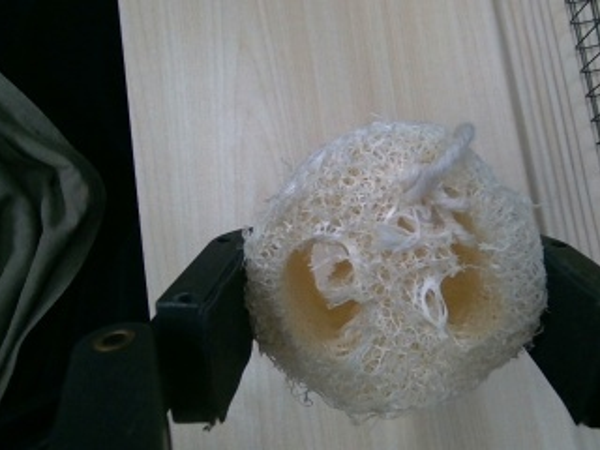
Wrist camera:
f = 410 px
The breadth of the loofah seen at (396, 289) is about fifty-three millimetres.
In this image, the depth of the loofah seen at (396, 289) is roughly sixty-nine millimetres.
Judging by eye, the grey cloth seen at (25, 192) is three hundred twelve millimetres from the camera.
